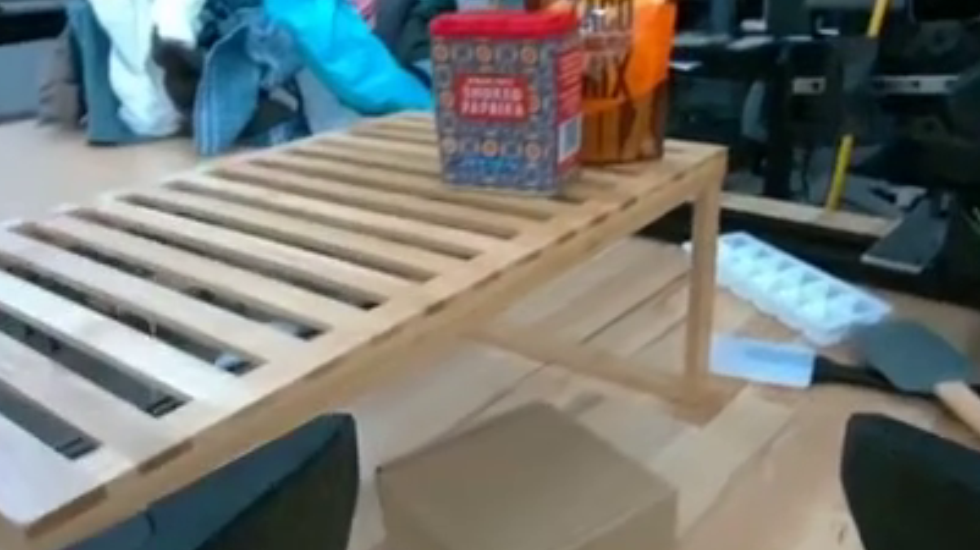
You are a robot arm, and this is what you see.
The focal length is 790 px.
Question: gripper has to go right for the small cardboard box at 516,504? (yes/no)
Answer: no

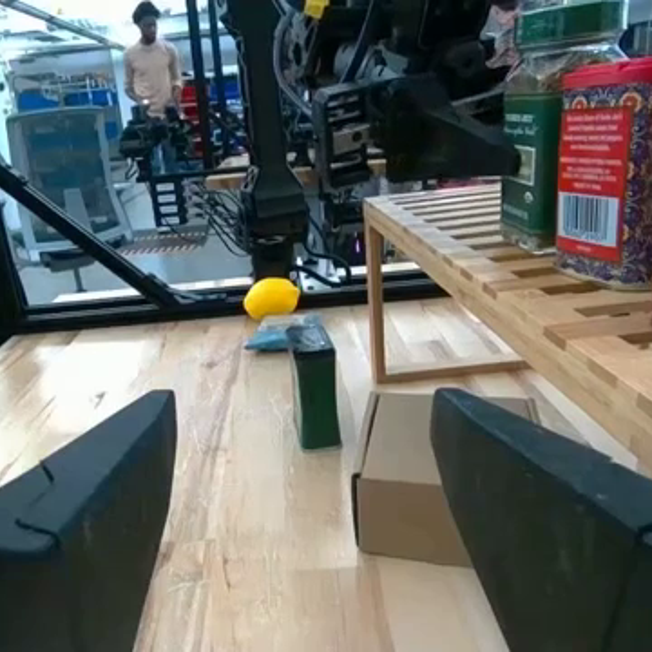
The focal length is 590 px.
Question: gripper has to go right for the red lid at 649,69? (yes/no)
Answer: yes

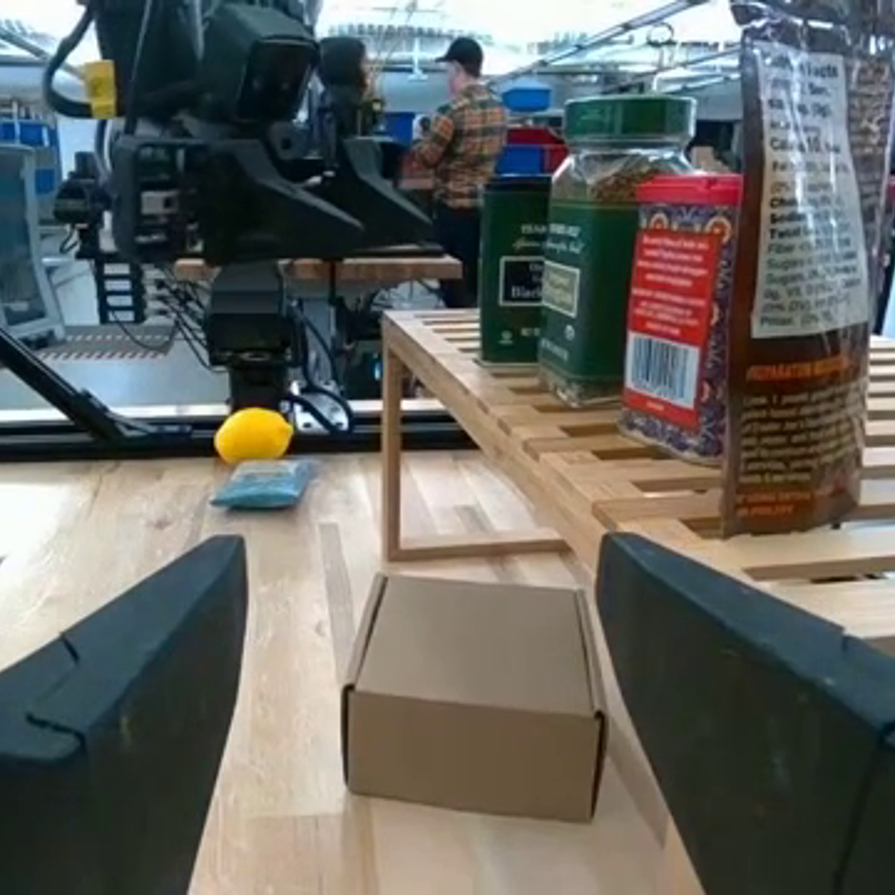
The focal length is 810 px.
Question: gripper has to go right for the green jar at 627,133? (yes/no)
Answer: yes

